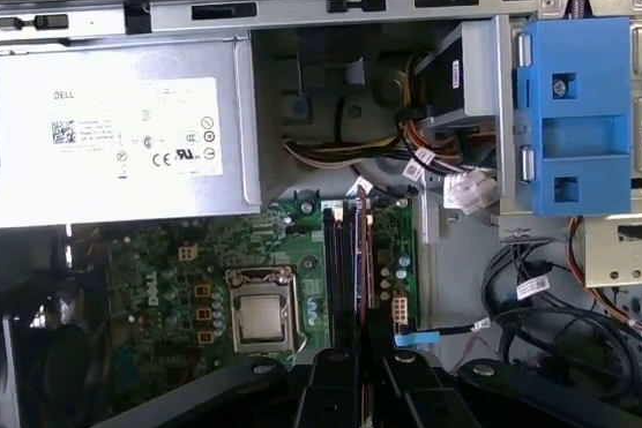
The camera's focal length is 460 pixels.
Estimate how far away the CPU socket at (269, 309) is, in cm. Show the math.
Actual span ≈ 5.0 cm
Endpoints: (231, 312), (297, 307)
Span in pixels = √((297 − 231)² + (312 − 307)²) = 66 px
Depth = focal length × actual span ÷ span in pixels = 460 × 5.0 ÷ 66 = 34.8 cm
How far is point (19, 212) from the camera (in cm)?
20.5
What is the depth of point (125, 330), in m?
0.356
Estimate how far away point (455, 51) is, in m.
0.209
